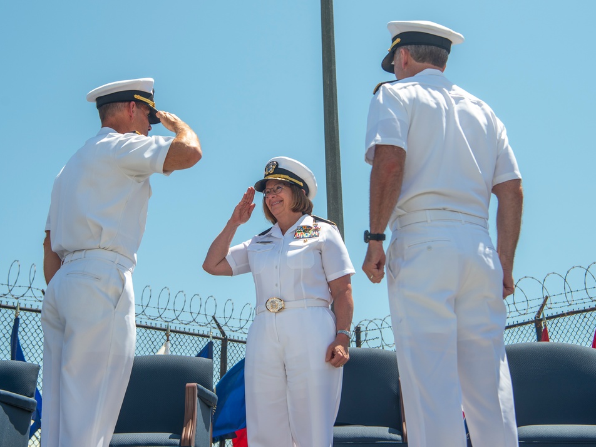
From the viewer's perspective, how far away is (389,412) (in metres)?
4.44

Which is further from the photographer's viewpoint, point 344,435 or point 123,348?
point 344,435

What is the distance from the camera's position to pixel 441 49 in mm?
3186

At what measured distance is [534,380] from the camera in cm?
436

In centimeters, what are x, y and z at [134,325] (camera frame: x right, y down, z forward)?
(-74, 46, 309)

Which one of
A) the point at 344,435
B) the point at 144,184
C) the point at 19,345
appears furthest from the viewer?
the point at 19,345

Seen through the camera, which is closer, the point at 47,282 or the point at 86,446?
the point at 86,446

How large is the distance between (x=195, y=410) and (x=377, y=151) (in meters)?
2.05

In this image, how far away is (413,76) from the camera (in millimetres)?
3094

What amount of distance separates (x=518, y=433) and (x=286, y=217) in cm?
176

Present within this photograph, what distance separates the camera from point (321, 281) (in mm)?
3726

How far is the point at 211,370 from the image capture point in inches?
185

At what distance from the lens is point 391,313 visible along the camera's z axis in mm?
2716

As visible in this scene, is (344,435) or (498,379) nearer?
(498,379)

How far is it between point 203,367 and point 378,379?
3.88ft

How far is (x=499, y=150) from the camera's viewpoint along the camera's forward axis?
312 cm

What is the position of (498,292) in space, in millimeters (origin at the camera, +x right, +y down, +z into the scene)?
(790, 271, 2703)

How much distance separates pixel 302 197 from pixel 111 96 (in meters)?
1.24

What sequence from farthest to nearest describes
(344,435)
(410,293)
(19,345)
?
(19,345), (344,435), (410,293)

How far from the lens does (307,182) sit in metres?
4.13

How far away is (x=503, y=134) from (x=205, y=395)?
2376mm

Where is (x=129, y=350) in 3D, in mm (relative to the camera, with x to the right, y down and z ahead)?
(-738, 557, 3008)

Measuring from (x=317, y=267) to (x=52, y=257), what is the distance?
4.54ft
